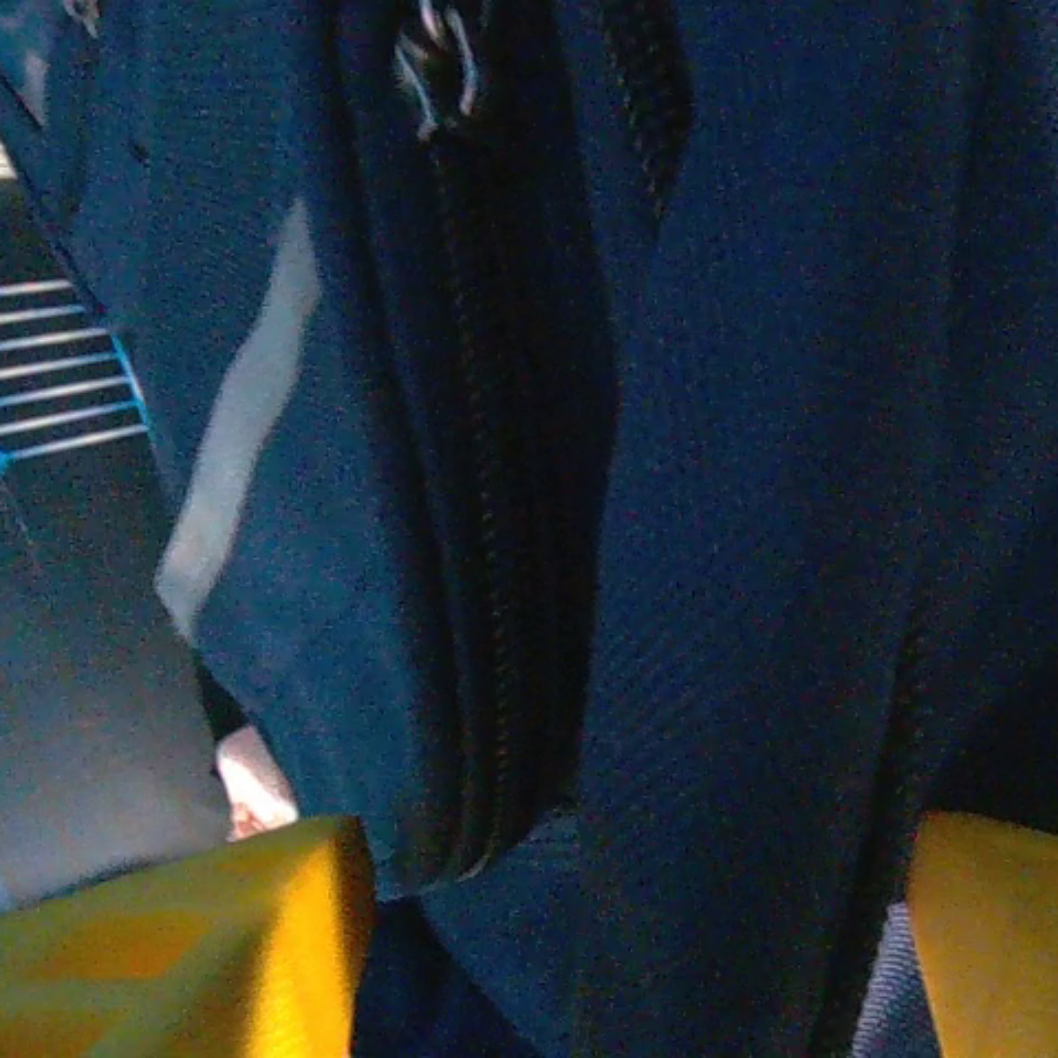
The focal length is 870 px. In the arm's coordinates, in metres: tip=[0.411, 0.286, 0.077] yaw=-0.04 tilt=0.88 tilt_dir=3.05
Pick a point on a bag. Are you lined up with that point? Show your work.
Bag: at (640, 373)
Spot straight below the gripper: (639, 858)
Offset right in the image ≈ -0.005 m
Offset up in the image ≈ 0.051 m
Image right, in the arm's axes = (cos(yaw), sin(yaw)) = (cos(-0.04), sin(-0.04)) = (0.999, -0.040)
Image up, in the arm's axes = (-sin(yaw), cos(yaw)) = (0.040, 0.999)
Move = offset right × image right + offset up × image up = -0.005 × (0.999, -0.040) + 0.051 × (0.040, 0.999) = (-0.003, 0.051) m
Target = tip + move = (0.411, 0.286) + (-0.003, 0.051) = (0.408, 0.337) m
Distance to move = √((-0.003)² + 0.051²) = 0.051 m
Lined up (within 0.02 m)? 0.051 ≥ 0.02, so no
